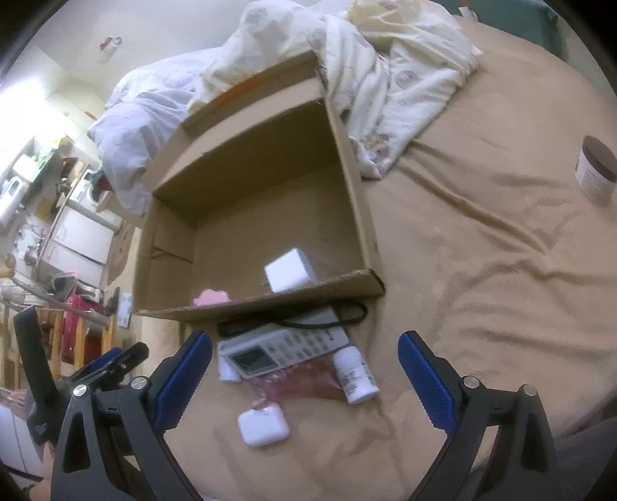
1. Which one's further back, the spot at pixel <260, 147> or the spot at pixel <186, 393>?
The spot at pixel <260, 147>.
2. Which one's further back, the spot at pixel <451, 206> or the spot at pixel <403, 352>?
The spot at pixel <451, 206>.
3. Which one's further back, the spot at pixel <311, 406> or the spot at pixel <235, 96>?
The spot at pixel <235, 96>.
